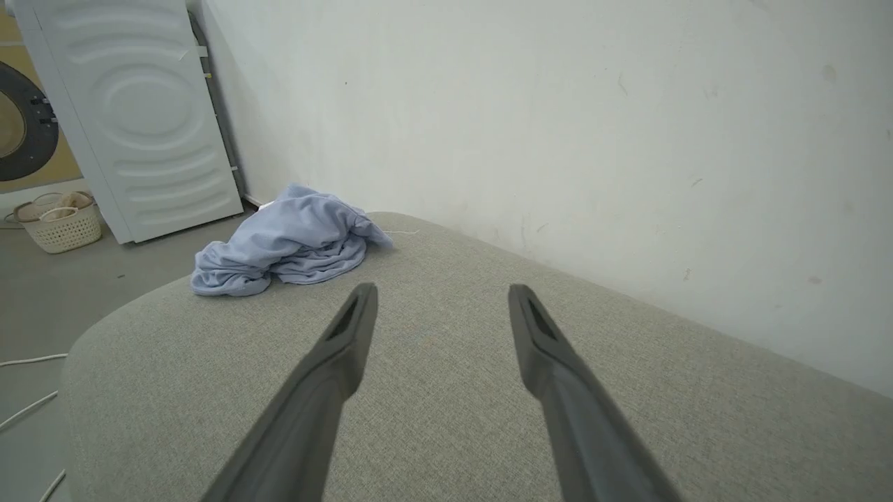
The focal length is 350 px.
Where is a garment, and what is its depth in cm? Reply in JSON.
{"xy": [285, 245], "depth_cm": 39.3}
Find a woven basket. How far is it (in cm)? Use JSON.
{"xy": [62, 222], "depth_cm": 123.3}
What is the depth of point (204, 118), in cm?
135.3
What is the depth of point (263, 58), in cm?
105.7
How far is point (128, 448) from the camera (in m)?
0.255
